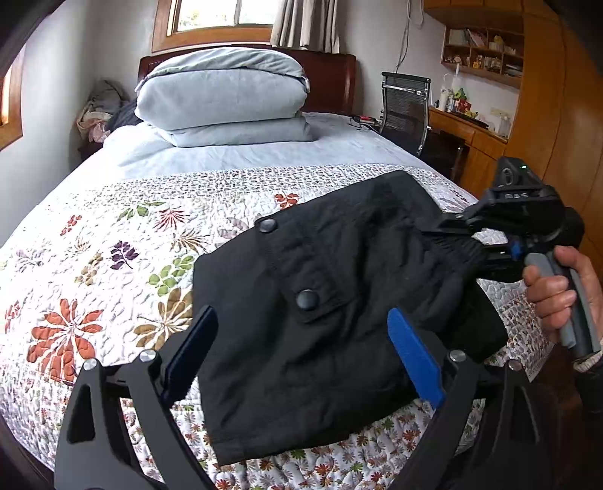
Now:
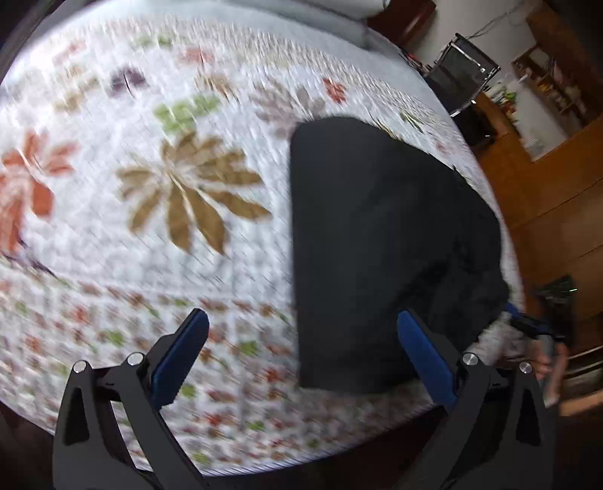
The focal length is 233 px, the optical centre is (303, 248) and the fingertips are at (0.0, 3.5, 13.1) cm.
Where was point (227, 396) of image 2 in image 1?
[228, 467]
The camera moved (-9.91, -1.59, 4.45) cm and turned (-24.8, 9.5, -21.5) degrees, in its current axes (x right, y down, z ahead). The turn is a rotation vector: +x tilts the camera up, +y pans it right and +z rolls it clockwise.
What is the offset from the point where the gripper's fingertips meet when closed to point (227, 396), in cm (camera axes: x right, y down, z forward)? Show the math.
Match in image 1: (228, 467)
Lens distortion: too large to triangulate
Depth ≈ 13.6 cm
Right of the camera ≈ -5.5 cm
Down from the camera ≈ 10.6 cm
Offset = (right, down, depth) - fingertips = (-5.5, 10.6, 13.6) - (0.0, 3.5, 13.1) = (-5.5, 7.1, 0.5) cm
Is that point where the fingertips would close? no
